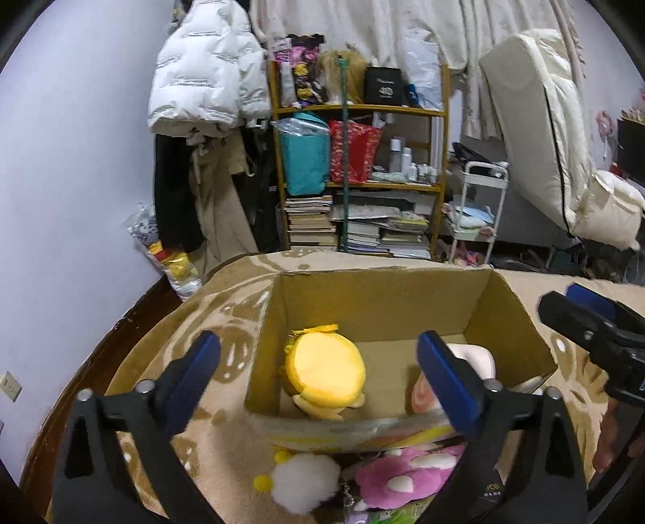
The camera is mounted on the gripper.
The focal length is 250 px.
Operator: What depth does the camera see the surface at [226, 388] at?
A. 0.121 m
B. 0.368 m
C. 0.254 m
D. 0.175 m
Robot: C. 0.254 m
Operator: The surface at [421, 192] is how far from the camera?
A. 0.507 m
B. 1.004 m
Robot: B. 1.004 m
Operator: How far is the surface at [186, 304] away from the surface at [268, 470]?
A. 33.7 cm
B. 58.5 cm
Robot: A. 33.7 cm
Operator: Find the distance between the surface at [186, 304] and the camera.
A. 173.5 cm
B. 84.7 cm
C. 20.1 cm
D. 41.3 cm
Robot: D. 41.3 cm
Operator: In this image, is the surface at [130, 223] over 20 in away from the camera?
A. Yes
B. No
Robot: A. Yes
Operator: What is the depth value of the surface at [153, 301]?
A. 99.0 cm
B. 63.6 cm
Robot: A. 99.0 cm
